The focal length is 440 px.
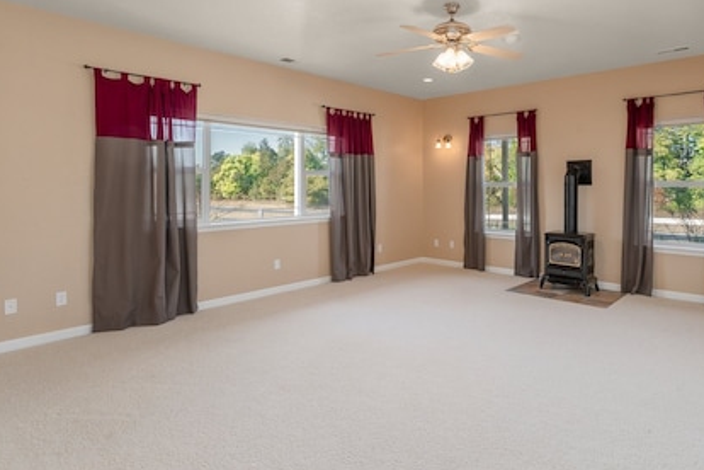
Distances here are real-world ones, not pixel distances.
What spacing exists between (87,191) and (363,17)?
9.70ft

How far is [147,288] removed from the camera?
478cm

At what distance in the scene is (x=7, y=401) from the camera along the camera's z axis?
10.9 feet

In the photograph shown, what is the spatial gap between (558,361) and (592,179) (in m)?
3.03

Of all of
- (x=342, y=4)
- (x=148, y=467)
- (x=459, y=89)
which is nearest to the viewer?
(x=148, y=467)

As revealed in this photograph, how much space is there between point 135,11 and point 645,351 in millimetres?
5113

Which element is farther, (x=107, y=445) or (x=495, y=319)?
(x=495, y=319)

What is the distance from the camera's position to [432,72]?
5361mm

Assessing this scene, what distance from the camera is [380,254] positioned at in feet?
22.8

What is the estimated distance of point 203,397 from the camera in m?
3.16

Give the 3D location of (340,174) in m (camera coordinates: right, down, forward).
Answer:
(-0.10, -0.86, 6.18)

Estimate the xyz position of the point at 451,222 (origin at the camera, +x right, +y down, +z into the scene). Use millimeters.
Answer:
(1685, -228, 7122)

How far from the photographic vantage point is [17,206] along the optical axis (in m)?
4.18

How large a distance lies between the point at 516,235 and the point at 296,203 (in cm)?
314

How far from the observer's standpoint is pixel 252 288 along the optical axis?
5610 mm

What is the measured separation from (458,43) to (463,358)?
2.50m

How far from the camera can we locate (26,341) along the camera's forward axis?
432 cm

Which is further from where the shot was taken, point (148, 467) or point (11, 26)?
point (11, 26)

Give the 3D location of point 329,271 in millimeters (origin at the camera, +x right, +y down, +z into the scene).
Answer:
(-247, 468, 6337)

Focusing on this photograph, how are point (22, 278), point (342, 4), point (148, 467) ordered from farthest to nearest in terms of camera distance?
point (22, 278)
point (342, 4)
point (148, 467)

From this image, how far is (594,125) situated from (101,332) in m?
5.86

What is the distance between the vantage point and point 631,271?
4.99m

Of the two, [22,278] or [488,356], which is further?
[22,278]
